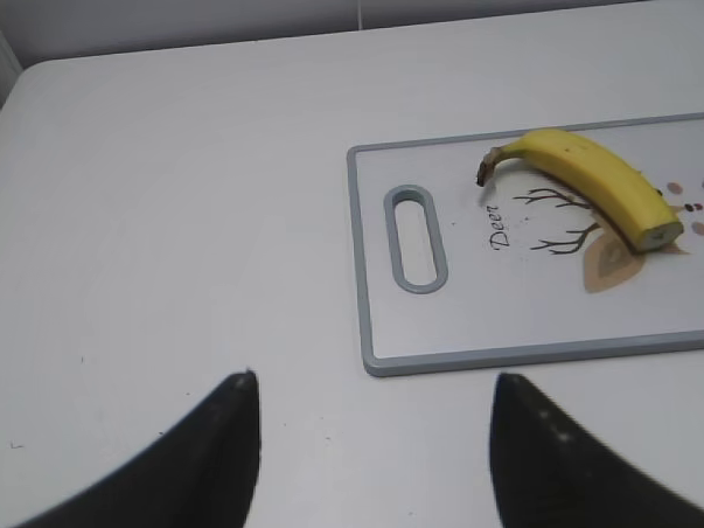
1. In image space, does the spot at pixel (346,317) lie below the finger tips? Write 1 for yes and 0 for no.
0.
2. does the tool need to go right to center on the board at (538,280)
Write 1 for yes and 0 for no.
1
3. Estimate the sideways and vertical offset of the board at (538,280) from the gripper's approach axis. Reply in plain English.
It's 12.0 centimeters right and 8.2 centimeters down in the gripper's frame.
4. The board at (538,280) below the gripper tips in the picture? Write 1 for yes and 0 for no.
0.
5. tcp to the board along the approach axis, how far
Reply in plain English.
Estimated 27.7 centimeters.
